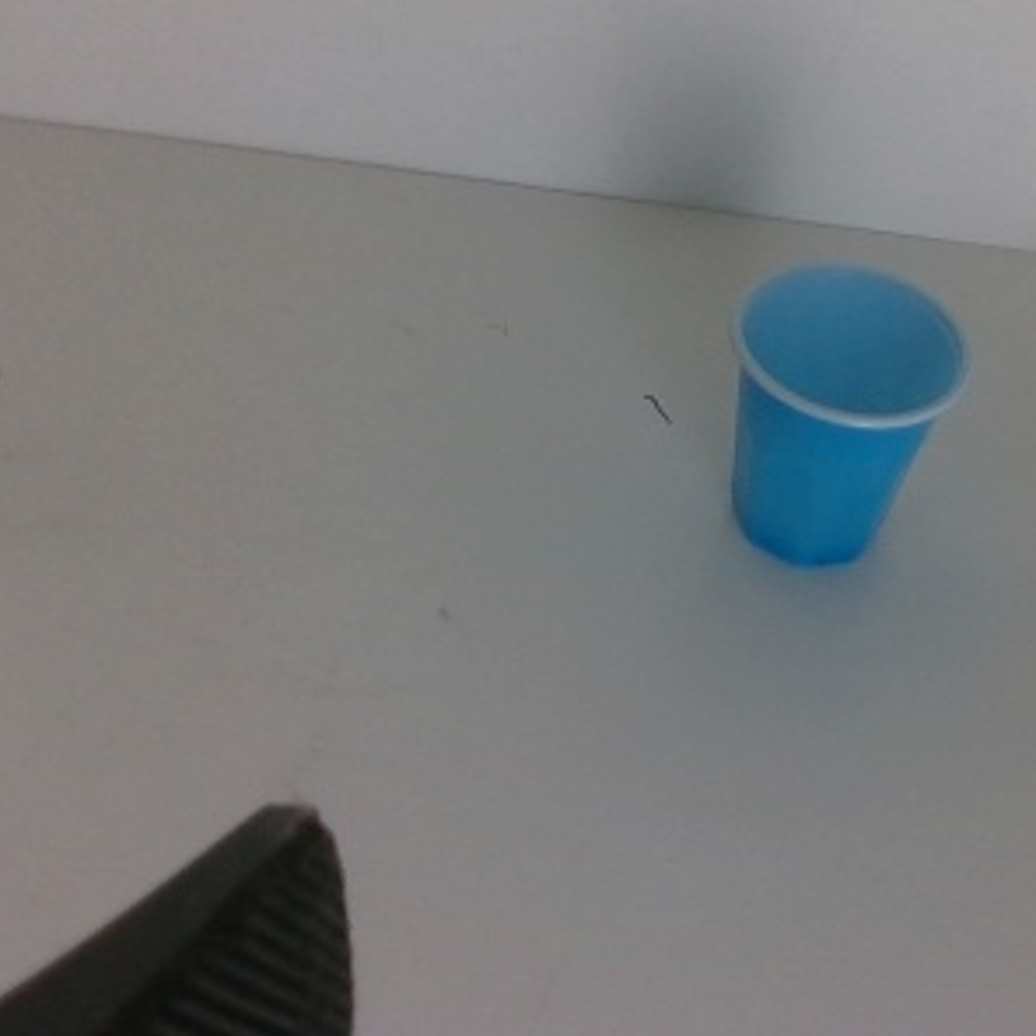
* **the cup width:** 6cm
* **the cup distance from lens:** 50cm
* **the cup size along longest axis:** 9cm
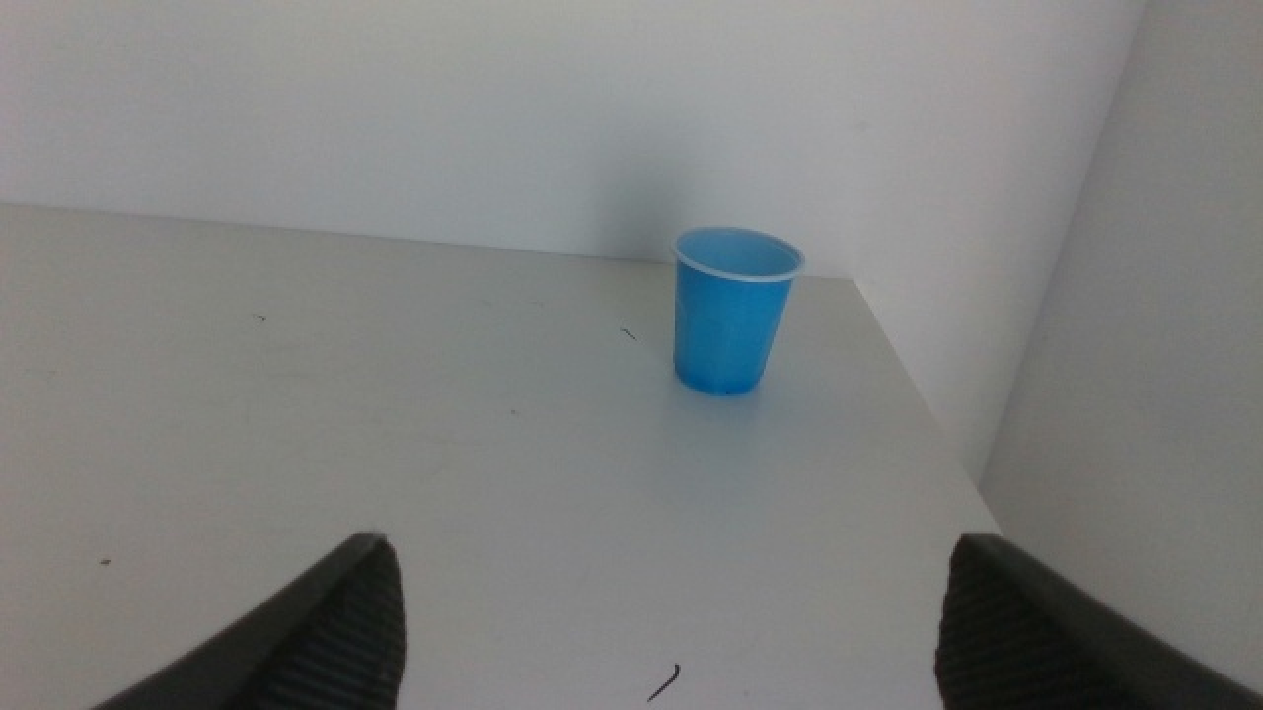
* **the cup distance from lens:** 47cm
